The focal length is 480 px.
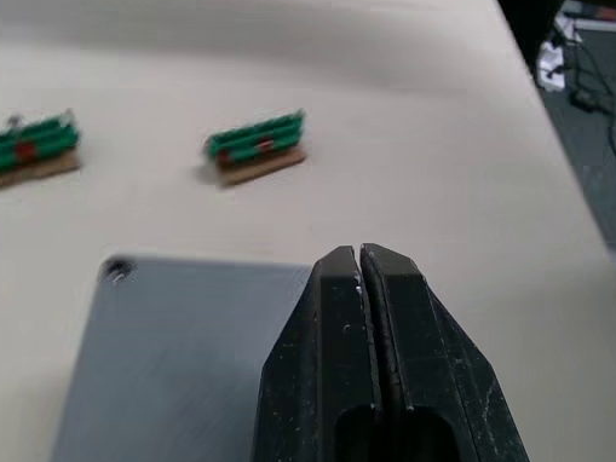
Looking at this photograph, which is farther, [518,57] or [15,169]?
[518,57]

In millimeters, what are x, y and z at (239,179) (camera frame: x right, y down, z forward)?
(-32, -24, 222)

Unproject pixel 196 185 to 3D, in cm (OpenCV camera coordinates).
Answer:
(-5.2, -2.1, 22.1)

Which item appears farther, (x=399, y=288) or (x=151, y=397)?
(x=151, y=397)

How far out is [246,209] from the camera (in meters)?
0.216

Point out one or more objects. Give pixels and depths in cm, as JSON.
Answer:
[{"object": "flat grey lid", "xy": [168, 369], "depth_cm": 11.6}]

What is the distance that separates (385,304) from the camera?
7.2 centimetres

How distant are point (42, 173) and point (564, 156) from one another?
10.55 inches

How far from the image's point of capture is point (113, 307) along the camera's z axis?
0.411 ft

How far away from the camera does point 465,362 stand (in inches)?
2.56

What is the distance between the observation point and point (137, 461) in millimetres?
105

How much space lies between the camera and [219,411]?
0.111 m

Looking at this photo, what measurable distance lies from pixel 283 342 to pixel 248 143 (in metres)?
0.162

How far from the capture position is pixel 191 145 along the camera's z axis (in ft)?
0.770

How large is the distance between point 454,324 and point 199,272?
8.1cm

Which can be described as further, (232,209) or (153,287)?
(232,209)

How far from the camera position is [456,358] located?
0.214 ft

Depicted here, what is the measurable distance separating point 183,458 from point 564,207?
21.8cm
